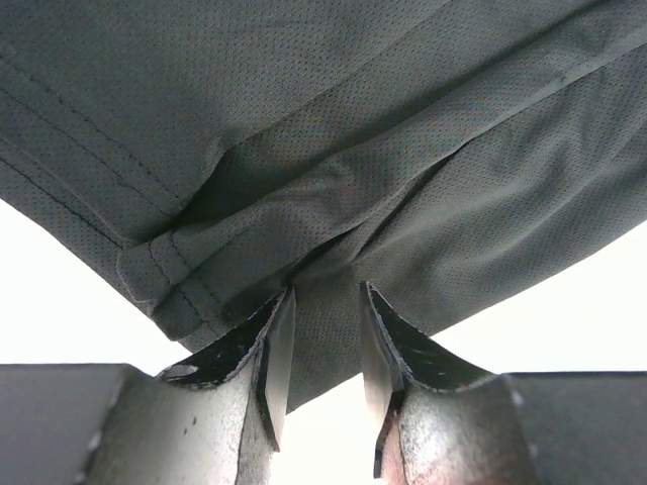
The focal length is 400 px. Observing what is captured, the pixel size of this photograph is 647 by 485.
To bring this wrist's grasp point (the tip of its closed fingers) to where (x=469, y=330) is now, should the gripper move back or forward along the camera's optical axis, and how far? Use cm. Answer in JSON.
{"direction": "forward", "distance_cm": 5.0}

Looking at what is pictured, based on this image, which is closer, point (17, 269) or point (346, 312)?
point (17, 269)

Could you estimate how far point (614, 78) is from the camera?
0.423 feet

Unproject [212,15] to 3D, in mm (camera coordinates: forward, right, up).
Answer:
(96, -28, 56)

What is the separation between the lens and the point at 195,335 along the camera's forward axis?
0.13 meters

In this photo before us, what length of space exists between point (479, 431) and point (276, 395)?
0.228 ft

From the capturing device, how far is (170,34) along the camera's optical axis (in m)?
0.10

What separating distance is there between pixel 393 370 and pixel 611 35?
12.8 centimetres

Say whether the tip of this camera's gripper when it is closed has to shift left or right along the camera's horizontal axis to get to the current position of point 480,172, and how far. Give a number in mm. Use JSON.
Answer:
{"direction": "right", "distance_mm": 51}

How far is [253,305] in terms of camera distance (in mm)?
133

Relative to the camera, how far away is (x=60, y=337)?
0.14 meters

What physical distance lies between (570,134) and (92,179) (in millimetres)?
148

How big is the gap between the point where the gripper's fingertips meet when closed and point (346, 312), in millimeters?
11

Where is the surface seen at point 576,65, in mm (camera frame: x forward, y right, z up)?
(124, 78, 57)

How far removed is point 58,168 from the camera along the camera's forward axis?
102 millimetres

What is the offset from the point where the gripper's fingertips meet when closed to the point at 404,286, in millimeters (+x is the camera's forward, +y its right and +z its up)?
(4, 31, 2)

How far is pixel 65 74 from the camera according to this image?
0.10m

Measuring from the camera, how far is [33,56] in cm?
9.1

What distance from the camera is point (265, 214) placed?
0.12 m

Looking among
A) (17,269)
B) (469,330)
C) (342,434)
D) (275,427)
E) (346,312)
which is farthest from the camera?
(342,434)

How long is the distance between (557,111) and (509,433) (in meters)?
0.13

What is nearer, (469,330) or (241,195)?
(241,195)

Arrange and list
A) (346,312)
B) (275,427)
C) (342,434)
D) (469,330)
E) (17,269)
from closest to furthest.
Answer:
(275,427) → (17,269) → (346,312) → (469,330) → (342,434)

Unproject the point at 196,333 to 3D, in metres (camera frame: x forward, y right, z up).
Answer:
(0.128, -0.043, -0.029)

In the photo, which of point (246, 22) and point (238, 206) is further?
point (238, 206)

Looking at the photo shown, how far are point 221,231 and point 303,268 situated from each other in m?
0.03

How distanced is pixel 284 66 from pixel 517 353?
0.20 m
